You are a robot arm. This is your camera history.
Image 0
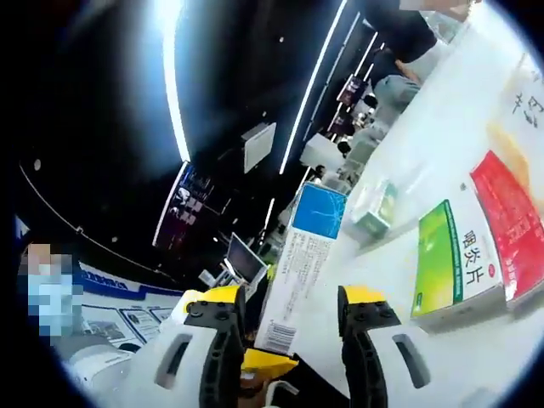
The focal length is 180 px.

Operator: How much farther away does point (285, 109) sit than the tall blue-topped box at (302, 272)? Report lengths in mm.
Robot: 3463 mm
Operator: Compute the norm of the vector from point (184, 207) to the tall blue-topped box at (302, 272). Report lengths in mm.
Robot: 969 mm
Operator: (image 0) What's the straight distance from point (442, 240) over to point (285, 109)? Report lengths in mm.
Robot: 4095 mm
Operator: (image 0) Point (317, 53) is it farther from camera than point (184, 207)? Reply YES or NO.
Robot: YES
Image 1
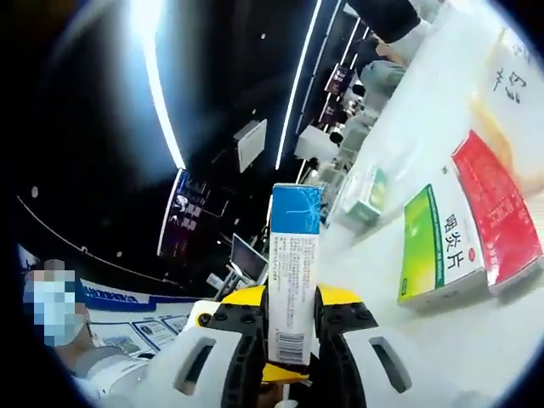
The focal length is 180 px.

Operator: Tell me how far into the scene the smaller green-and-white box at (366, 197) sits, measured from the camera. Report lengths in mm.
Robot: 309 mm
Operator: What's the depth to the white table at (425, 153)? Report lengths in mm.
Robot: 227 mm
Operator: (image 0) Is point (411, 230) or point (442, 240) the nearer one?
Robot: point (442, 240)
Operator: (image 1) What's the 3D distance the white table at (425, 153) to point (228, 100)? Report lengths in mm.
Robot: 3031 mm
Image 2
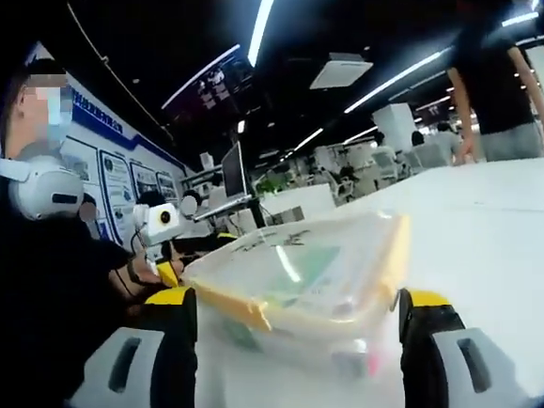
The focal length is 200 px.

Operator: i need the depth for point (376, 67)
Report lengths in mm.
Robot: 2739 mm
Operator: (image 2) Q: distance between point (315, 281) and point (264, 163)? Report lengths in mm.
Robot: 5730 mm
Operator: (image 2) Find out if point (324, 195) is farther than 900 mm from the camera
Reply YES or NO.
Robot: YES
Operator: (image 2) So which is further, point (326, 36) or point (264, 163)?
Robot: point (264, 163)
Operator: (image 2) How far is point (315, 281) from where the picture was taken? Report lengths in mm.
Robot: 121 mm
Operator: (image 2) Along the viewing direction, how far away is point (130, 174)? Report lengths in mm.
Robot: 2057 mm
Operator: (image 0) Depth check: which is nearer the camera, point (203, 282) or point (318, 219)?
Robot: point (318, 219)
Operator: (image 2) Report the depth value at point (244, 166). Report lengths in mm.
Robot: 835 mm
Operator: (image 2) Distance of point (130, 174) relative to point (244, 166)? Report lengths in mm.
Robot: 2105 mm
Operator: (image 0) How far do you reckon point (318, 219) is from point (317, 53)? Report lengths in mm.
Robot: 4459 mm
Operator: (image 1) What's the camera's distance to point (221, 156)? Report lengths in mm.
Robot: 3089 mm
